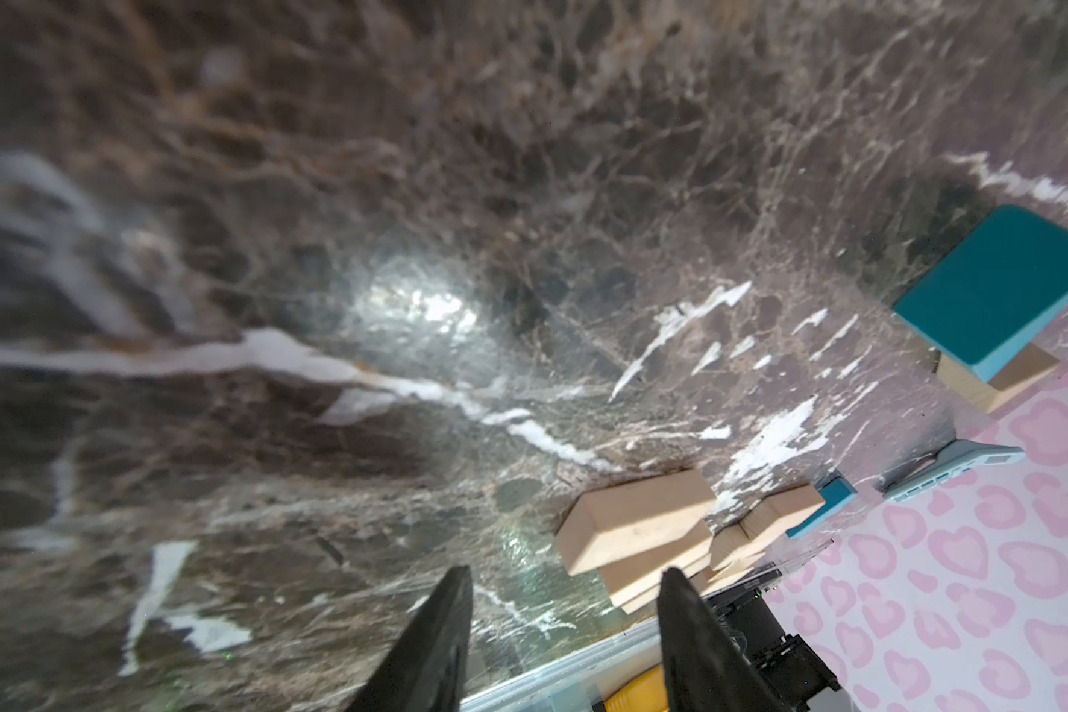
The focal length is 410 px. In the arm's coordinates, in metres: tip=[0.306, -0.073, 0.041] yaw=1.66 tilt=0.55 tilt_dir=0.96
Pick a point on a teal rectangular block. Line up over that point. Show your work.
Teal rectangular block: at (1022, 264)
Going straight down, the gripper lands at: (520, 477)
Gap right in the image ≈ 0.156 m
Gap up in the image ≈ 0.034 m
Image right, in the arm's axes = (cos(yaw), sin(yaw)) = (cos(1.66), sin(1.66)) = (-0.089, 0.996)
Image up, in the arm's axes = (-sin(yaw), cos(yaw)) = (-0.996, -0.089)
Move = gap right × image right + gap up × image up = 0.156 × (-0.089, 0.996) + 0.034 × (-0.996, -0.089) = (-0.048, 0.152) m
Goal = tip + move = (0.306, -0.073) + (-0.048, 0.152) = (0.258, 0.079) m
Length of the move = √((-0.048)² + 0.152²) = 0.159 m
Lined up already (within 0.02 m)? 0.159 ≥ 0.02, so no
